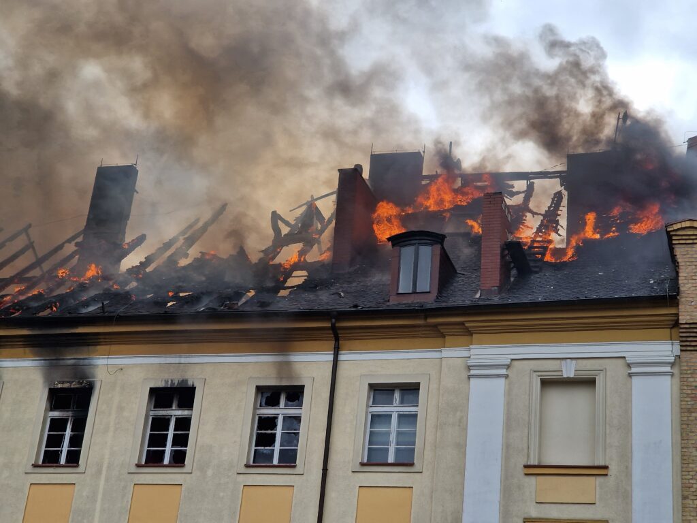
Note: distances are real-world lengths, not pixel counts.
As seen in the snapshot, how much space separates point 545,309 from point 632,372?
183cm

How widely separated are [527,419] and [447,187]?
1083cm

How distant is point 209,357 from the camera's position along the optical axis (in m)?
20.5

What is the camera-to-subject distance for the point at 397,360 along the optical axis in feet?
63.6

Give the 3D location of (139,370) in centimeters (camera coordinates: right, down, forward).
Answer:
(-408, 212, 2081)

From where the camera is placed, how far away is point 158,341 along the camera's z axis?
68.5 feet

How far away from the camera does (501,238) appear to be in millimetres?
20531

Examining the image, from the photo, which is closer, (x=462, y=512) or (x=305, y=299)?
(x=462, y=512)

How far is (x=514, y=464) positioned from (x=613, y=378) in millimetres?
2169

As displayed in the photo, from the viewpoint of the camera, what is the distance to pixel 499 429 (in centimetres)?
1789

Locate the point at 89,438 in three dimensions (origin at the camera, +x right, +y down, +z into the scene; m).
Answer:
(-4.97, 3.39, 20.41)

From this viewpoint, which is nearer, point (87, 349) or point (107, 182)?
point (87, 349)

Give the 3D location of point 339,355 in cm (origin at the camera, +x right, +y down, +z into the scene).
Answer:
(-16, 174, 1977)

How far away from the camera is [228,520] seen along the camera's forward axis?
61.9 ft

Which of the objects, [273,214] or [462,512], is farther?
[273,214]

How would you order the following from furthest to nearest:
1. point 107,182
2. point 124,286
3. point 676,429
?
point 107,182
point 124,286
point 676,429

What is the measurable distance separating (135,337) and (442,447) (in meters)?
6.66

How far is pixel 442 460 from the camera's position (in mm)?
18062

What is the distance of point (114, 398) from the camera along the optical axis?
20672 millimetres

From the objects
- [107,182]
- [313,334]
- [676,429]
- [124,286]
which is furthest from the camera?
[107,182]

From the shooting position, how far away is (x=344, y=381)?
19.5 metres

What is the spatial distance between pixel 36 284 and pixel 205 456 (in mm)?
8604

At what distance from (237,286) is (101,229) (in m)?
6.13
